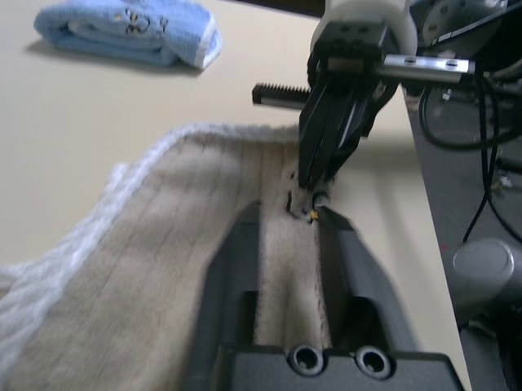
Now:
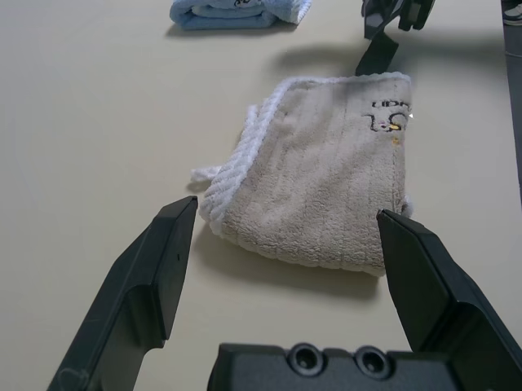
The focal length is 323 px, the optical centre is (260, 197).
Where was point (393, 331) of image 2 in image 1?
out of view
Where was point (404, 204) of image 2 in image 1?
hidden
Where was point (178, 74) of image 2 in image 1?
[24, 100]
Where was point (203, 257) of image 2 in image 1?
out of view
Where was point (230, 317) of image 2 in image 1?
out of view
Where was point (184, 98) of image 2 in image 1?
[22, 135]
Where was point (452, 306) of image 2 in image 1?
on the gripper
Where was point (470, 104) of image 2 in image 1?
[391, 191]
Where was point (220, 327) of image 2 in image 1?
out of view
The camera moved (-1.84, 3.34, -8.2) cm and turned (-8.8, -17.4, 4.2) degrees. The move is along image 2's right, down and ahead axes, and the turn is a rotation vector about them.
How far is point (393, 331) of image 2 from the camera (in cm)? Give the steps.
Same point in image 1: out of view, so can't triangulate
Estimated depth: about 18.7 cm
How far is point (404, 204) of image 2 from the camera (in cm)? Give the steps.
Same point in image 1: hidden, so can't triangulate
Estimated depth: about 20.4 cm
